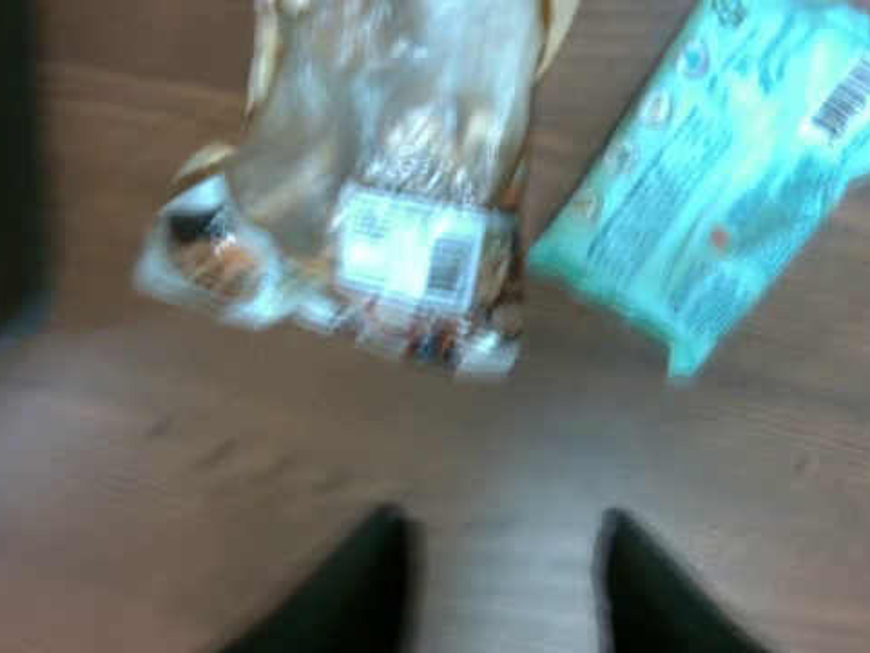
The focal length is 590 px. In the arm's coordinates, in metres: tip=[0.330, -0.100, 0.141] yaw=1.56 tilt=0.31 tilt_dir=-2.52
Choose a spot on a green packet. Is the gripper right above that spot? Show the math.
Green packet: at (780, 107)
Where the gripper would land: (569, 337)
Offset right in the image ≈ 0.066 m
Offset up in the image ≈ 0.085 m
Image right, in the arm's axes = (cos(yaw), sin(yaw)) = (cos(1.56), sin(1.56)) = (0.011, 1.000)
Image up, in the arm's axes = (-sin(yaw), cos(yaw)) = (-1.000, 0.011)
Move = offset right × image right + offset up × image up = 0.066 × (0.011, 1.000) + 0.085 × (-1.000, 0.011) = (-0.084, 0.067) m
New position = tip + move = (0.330, -0.100) + (-0.084, 0.067) = (0.246, -0.033) m
Distance to move = √((-0.084)² + 0.067²) = 0.107 m
Lined up (within 0.02 m)? 0.107 ≥ 0.02, so no
